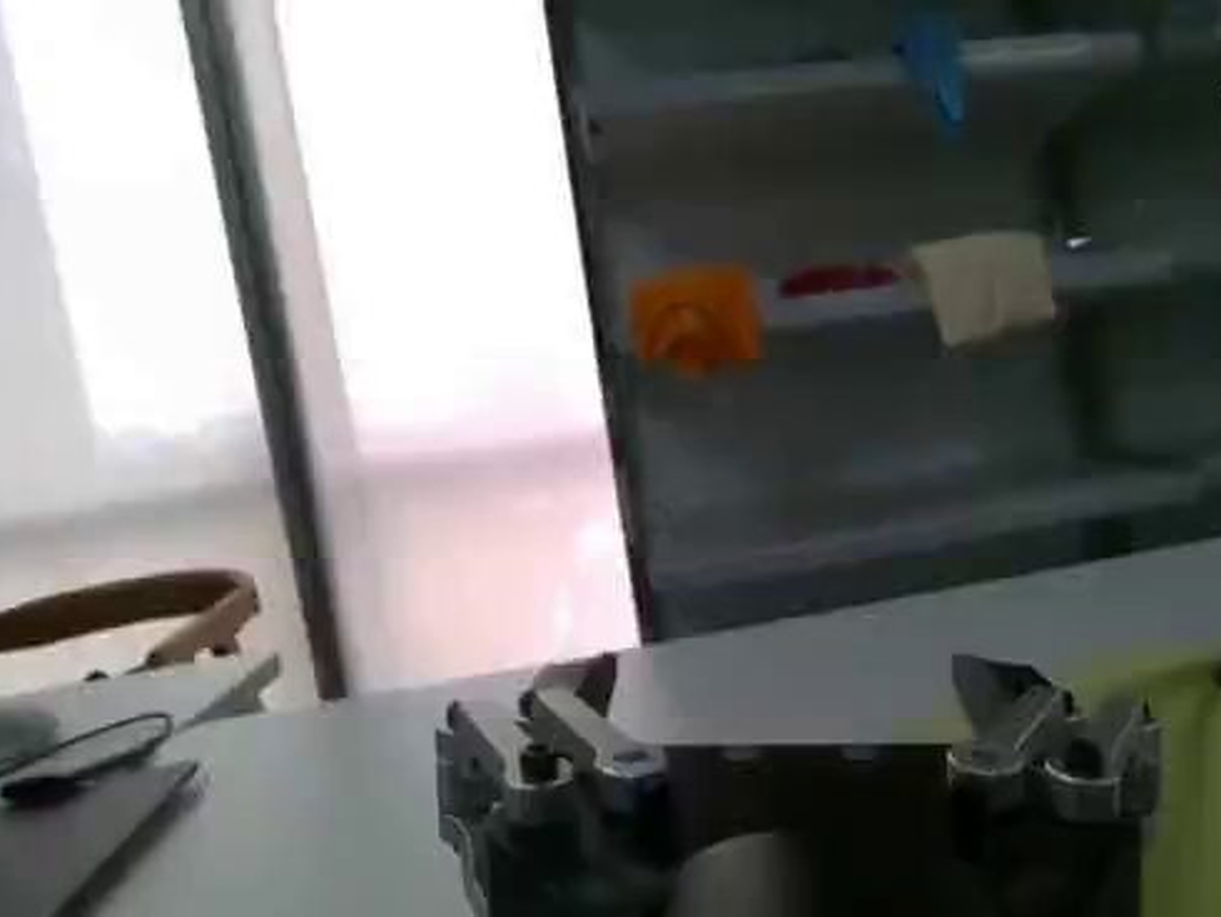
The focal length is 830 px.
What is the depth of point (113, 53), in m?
1.645
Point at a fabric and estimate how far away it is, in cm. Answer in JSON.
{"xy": [985, 277], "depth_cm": 125.0}
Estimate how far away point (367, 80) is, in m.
1.677
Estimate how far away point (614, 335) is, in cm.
124.3
